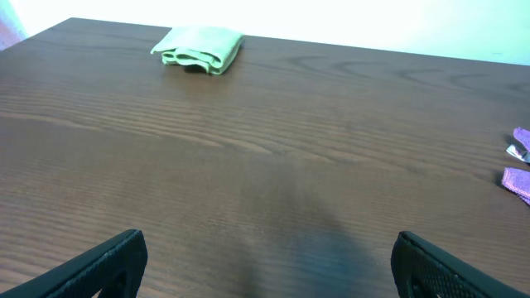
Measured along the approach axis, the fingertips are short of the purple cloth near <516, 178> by eighteen centimetres.
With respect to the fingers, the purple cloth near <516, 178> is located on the right.
